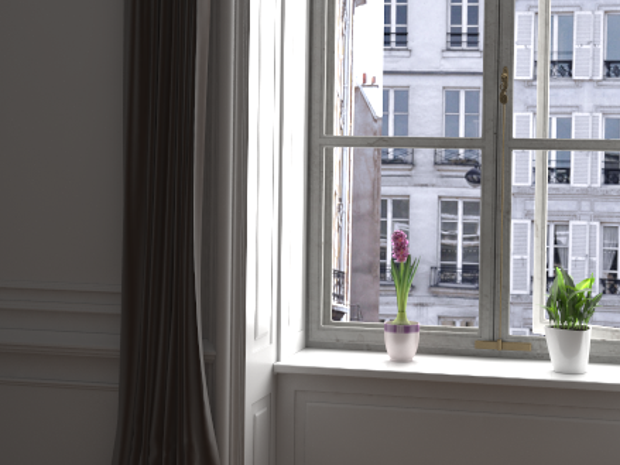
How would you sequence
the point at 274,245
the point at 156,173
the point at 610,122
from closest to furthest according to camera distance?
the point at 156,173
the point at 274,245
the point at 610,122

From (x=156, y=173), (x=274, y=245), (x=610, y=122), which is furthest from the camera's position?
(x=610, y=122)

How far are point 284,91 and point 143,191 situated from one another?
0.66 metres

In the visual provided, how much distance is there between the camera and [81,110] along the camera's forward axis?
4281 millimetres

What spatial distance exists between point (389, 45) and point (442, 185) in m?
0.90

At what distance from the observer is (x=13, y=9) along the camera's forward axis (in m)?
4.33

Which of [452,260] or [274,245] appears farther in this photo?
[452,260]

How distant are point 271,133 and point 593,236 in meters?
3.47

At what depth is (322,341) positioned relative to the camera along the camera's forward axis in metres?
4.79

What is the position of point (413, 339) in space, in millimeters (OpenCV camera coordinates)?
(372, 385, 4499)

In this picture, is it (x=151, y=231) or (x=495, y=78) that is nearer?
(x=151, y=231)

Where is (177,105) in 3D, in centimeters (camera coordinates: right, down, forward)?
(-43, -42, 411)

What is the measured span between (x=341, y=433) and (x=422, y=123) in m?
3.37

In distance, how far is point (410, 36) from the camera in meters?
7.46

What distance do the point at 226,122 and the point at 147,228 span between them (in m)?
0.44

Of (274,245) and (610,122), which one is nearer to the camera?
(274,245)

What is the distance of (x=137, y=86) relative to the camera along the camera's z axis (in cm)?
412

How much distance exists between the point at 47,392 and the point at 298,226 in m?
1.07

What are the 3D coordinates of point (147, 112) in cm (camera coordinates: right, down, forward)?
(-53, -40, 414)

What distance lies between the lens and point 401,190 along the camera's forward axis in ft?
24.7

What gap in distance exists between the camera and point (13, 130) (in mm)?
4356

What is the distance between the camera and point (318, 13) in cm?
471

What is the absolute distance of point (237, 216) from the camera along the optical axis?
163 inches
